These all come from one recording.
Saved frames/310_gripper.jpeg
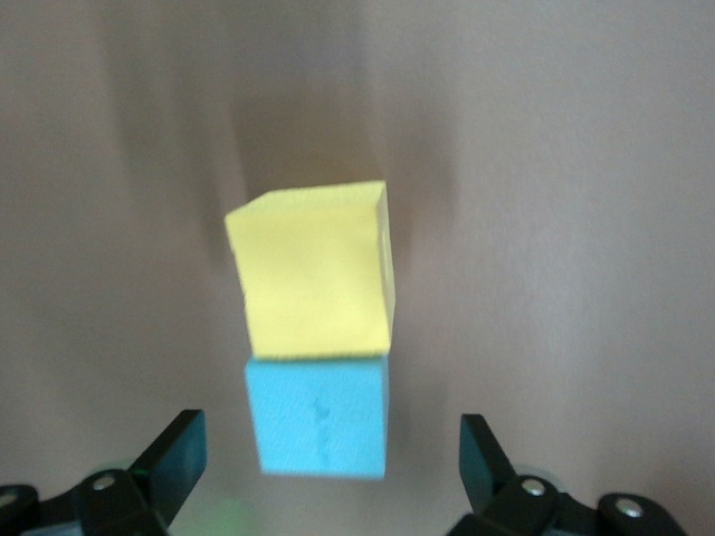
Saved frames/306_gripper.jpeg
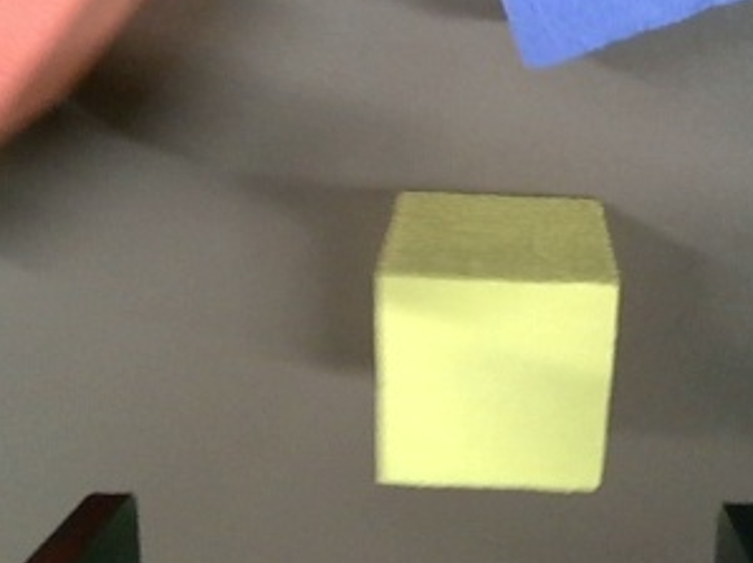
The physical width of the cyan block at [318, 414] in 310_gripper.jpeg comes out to 5.8 centimeters.
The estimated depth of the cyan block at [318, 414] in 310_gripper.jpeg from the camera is 18.5 centimeters.
